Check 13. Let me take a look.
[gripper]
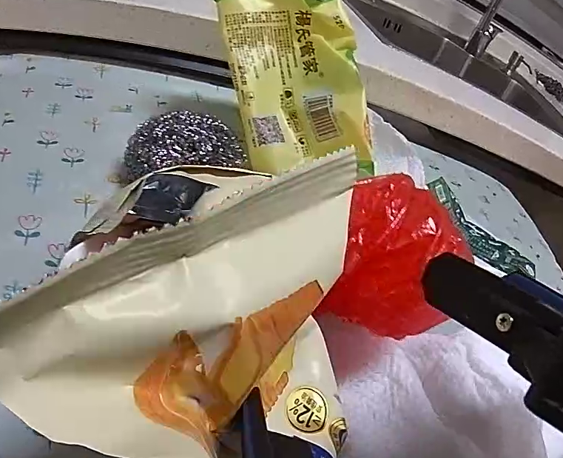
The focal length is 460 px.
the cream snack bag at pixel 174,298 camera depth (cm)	9
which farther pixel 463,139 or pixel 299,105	pixel 463,139
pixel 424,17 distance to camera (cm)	96
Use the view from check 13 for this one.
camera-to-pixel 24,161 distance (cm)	28
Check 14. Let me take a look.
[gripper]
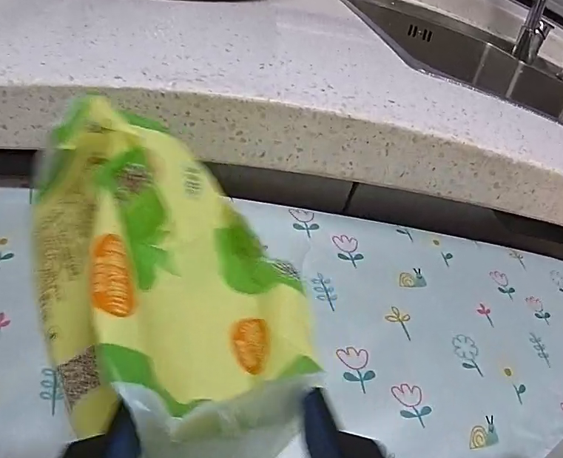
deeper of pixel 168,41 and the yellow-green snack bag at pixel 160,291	pixel 168,41
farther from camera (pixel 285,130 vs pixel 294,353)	pixel 285,130
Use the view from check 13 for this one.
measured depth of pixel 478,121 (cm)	50
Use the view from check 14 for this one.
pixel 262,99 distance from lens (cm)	22
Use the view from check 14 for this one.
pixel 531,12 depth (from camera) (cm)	64
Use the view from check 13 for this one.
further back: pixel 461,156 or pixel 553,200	pixel 553,200
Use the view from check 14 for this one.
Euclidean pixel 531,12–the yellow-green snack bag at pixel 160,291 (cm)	81
